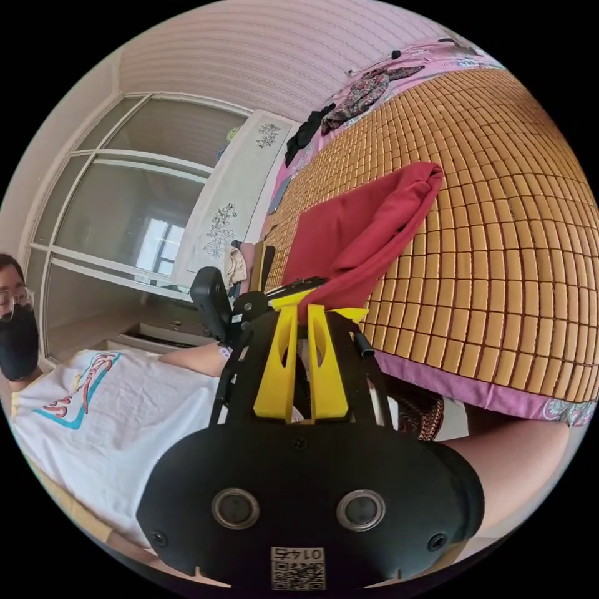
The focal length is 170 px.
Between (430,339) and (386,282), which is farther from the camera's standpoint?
(386,282)

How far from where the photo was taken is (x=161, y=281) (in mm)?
1167

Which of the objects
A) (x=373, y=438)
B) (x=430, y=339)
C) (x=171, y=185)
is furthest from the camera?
(x=171, y=185)

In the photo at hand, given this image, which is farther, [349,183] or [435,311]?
[349,183]

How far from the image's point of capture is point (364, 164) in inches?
15.83

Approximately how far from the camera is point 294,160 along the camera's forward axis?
1126 mm

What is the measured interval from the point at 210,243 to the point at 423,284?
1.313 m

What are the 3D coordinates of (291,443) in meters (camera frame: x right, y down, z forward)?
(-0.002, 0.042, 0.043)

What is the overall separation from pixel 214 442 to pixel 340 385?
52 millimetres

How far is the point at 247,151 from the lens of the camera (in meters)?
1.170

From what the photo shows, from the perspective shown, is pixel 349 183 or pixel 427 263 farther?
pixel 349 183

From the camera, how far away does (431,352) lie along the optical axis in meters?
0.195

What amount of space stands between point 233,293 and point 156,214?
124.0 centimetres

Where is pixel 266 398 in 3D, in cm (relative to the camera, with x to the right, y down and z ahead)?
(-1.3, 3.7, 6.2)

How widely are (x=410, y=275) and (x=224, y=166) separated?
1631mm

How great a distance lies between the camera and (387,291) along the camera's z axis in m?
0.283

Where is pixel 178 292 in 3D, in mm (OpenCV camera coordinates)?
(-962, -106, 1195)

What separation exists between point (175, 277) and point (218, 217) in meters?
0.551

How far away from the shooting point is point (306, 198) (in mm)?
698

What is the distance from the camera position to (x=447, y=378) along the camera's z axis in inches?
6.74

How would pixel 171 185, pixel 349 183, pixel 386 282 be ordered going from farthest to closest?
pixel 171 185 → pixel 349 183 → pixel 386 282

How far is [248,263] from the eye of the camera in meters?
0.834

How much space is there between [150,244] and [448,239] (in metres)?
1.875
